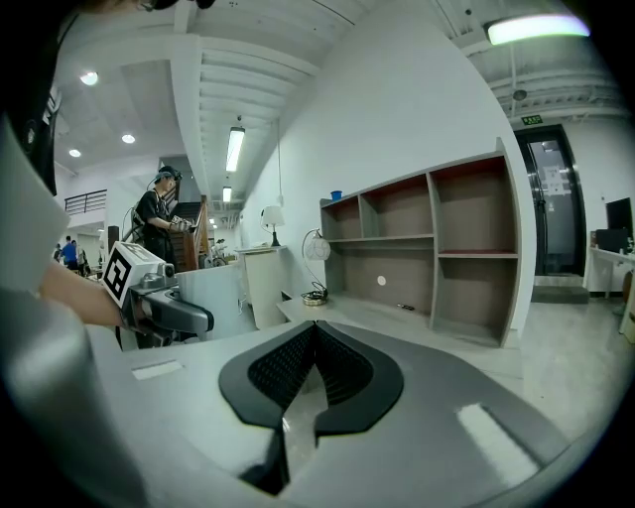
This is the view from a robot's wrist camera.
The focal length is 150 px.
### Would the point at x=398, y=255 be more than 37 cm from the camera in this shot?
Yes

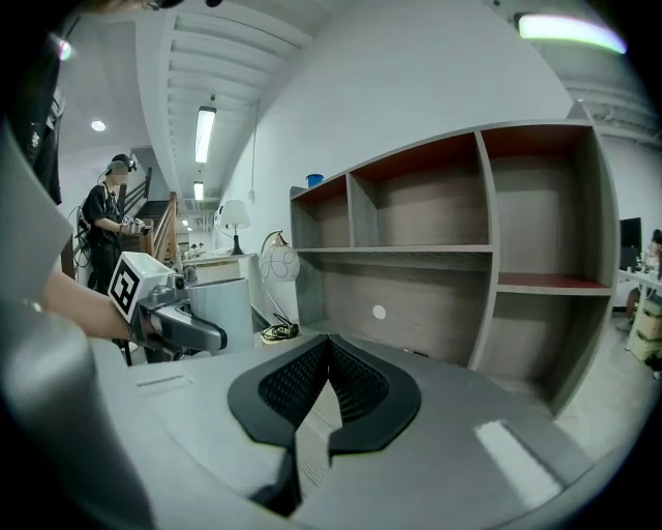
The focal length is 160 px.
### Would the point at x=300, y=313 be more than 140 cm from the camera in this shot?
No

